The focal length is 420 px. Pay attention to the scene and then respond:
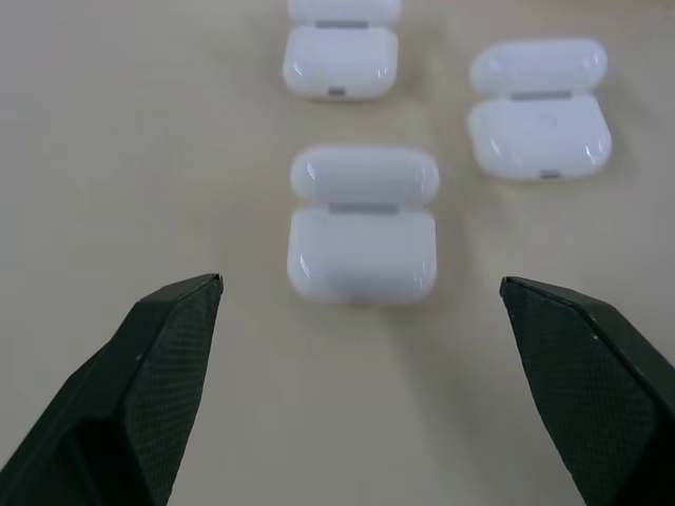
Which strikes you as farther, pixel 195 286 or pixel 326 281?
pixel 326 281

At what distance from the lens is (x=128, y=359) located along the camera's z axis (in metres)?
0.061

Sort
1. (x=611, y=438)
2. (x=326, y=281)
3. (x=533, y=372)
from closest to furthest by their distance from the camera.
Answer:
(x=611, y=438) < (x=533, y=372) < (x=326, y=281)

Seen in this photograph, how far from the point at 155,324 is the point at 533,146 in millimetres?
149

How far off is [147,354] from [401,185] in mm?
114

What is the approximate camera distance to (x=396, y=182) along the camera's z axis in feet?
0.507

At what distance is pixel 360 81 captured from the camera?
17.7 cm

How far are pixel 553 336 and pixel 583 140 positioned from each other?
11.3 cm

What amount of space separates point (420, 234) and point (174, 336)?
96 mm

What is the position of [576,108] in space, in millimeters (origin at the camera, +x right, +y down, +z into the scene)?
(95, -58, 163)

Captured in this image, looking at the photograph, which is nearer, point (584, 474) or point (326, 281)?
point (584, 474)

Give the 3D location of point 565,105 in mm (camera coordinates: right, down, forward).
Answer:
(91, -59, 163)

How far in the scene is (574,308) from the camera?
0.073 metres

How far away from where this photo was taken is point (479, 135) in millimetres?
164

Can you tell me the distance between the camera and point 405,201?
6.07 inches

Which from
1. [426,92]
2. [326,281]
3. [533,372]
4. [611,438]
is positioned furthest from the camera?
[426,92]

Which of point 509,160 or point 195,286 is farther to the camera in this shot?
point 509,160

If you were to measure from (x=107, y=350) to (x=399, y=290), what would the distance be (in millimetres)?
94

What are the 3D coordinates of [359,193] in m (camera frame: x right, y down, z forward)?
(0.008, -0.023, 0.154)

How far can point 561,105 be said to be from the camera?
0.163m

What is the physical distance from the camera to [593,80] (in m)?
0.165

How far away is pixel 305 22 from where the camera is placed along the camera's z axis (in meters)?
0.190
